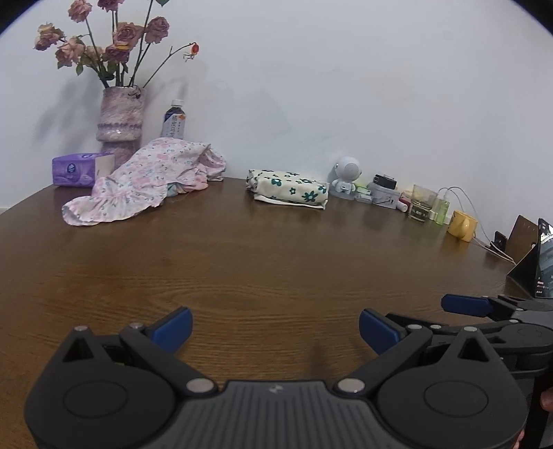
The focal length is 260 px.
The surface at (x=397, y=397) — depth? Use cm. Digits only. 5.3
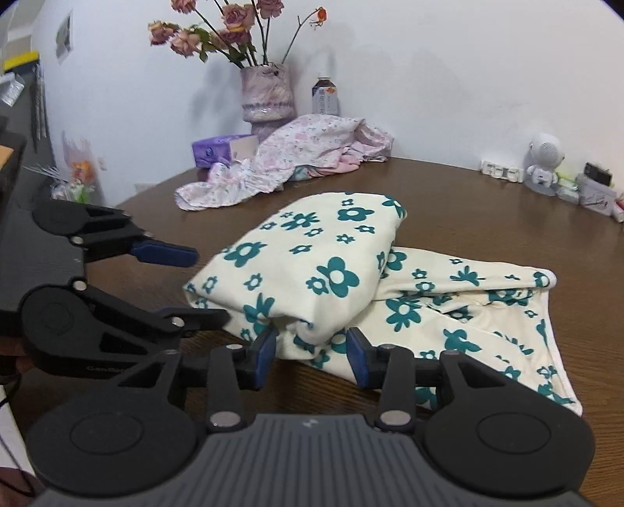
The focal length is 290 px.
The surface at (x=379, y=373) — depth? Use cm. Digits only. 9.3
